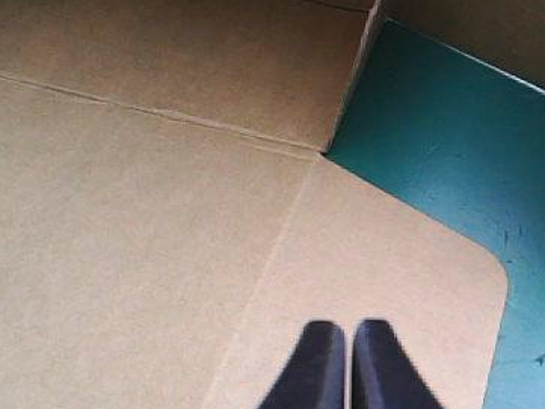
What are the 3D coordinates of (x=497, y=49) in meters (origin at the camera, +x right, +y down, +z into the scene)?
(0.109, -0.076, 0.354)

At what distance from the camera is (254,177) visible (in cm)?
34.4

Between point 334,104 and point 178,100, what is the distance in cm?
7.8

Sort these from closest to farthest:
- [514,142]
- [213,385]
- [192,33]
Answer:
[213,385] < [514,142] < [192,33]

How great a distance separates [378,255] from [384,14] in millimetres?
128

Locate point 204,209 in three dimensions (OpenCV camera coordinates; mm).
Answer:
(-30, 2, 337)

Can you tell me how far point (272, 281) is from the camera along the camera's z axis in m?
0.314

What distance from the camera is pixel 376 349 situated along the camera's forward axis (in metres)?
0.106

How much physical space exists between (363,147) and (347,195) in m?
0.028

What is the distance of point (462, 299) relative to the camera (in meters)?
0.299

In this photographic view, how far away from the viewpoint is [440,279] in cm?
30.5

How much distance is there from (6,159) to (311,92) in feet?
0.484

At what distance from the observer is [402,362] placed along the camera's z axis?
10.3 cm

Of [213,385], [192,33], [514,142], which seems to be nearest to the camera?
[213,385]

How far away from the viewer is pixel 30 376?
30.2 cm

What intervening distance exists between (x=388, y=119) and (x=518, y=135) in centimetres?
6.1

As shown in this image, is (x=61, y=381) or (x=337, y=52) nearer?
(x=61, y=381)

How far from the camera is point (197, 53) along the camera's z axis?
1.276ft

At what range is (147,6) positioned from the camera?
0.410 m

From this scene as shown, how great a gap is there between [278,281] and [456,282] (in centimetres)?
7.4

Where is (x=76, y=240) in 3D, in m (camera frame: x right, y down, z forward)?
(-0.085, 0.016, 0.335)

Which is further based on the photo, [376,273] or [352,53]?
[352,53]
